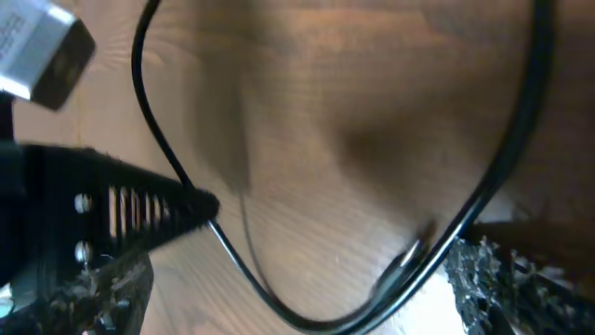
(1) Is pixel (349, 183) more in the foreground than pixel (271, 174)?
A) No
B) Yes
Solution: B)
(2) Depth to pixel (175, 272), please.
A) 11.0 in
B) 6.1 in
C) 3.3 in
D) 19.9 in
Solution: A)
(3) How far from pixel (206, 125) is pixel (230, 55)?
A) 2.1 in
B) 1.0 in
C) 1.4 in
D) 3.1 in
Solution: A)
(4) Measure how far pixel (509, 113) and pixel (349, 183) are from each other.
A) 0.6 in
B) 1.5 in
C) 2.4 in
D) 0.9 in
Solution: C)
